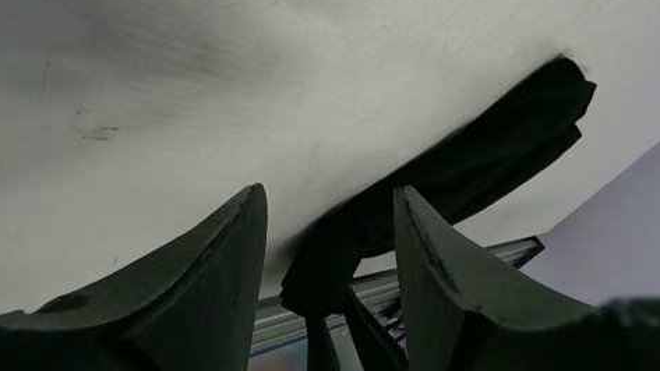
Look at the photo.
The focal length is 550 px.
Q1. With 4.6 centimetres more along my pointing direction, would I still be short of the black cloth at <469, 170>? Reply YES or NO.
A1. YES.

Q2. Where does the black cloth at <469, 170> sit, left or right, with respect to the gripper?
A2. Right.

